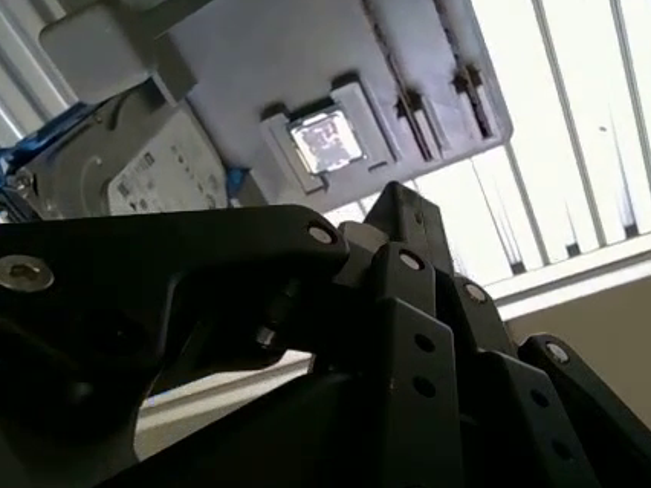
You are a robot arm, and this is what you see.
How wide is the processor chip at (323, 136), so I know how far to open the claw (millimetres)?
34 millimetres.
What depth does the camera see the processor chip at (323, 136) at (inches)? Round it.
14 inches.
